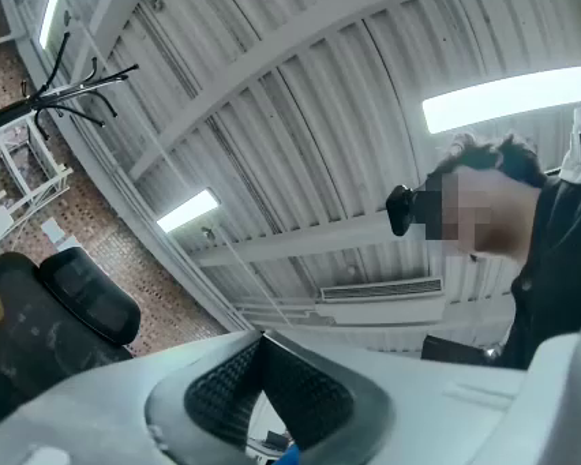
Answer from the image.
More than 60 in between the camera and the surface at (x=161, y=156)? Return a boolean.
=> True
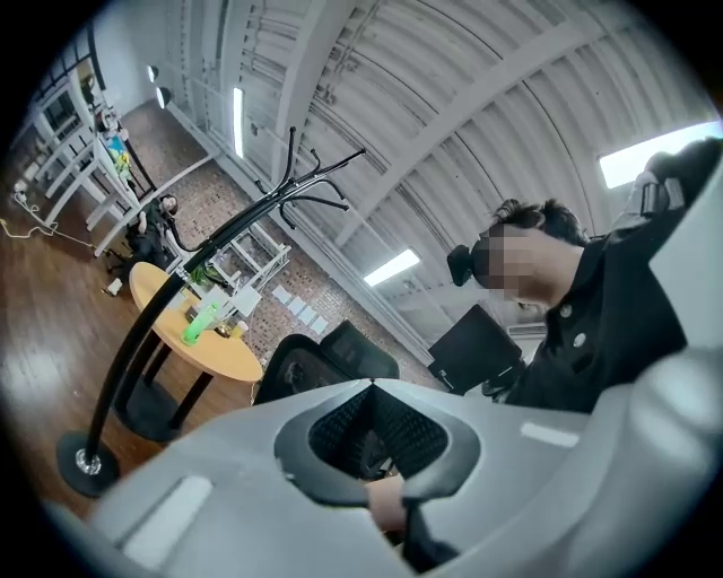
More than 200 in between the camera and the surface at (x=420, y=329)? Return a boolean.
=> False
